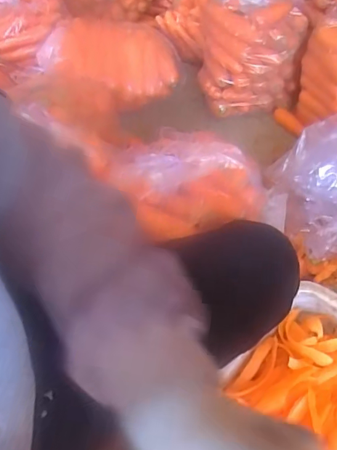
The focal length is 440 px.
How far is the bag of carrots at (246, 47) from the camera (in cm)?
110.7
